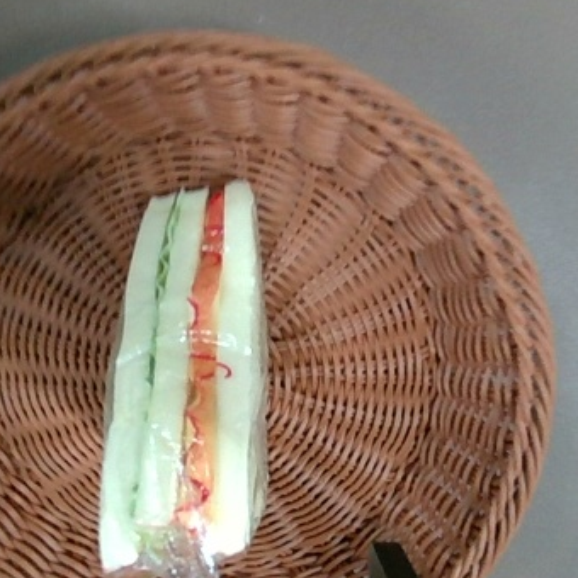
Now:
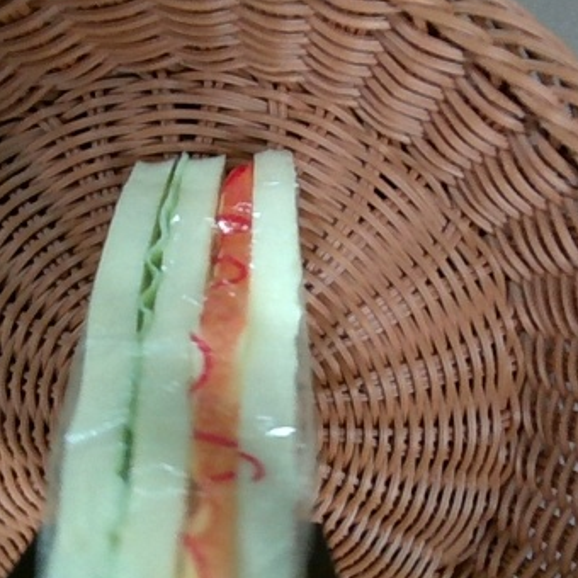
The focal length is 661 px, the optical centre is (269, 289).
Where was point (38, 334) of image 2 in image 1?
[95, 321]
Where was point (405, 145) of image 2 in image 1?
[328, 169]
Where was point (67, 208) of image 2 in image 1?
[108, 233]
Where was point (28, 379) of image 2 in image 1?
[90, 355]
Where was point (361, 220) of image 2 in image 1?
[304, 221]
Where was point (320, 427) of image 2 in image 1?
[292, 367]
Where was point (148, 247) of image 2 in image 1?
[161, 249]
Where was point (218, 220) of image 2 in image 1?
[205, 229]
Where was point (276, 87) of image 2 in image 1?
[238, 140]
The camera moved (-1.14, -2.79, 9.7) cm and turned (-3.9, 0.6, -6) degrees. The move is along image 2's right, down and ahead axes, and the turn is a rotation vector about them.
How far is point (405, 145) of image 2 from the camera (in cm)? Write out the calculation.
Same point in image 1: (328, 169)
Lens distortion: small
Without the rotation = (328, 169) rotated by (3.9, -0.6, 6) degrees = (337, 129)
Parallax in x = 337 − 405 = -68 px
Pixels from centre = 337 − 269 = 68 px
Depth = (focal length × move right − pixels from centre × move ahead) / parallax = (661 × (-1.14) − 68 × 9.7) / (-68) = (-753.54 − 659.6) / (-68) = -1413.14 / (-68) = 20.8 cm
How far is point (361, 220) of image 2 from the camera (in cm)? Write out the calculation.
Same point in image 1: (304, 221)
Lens distortion: small
Without the rotation = (304, 221) rotated by (3.9, -0.6, 6) degrees = (307, 179)
Parallax in x = 307 − 361 = -54 px
Pixels from centre = 307 − 269 = 38 px
Depth = (focal length × move right − pixels from centre × move ahead) / parallax = (661 × (-1.14) − 38 × 9.7) / (-54) = (-753.54 − 368.6) / (-54) = -1122.14 / (-54) = 20.8 cm
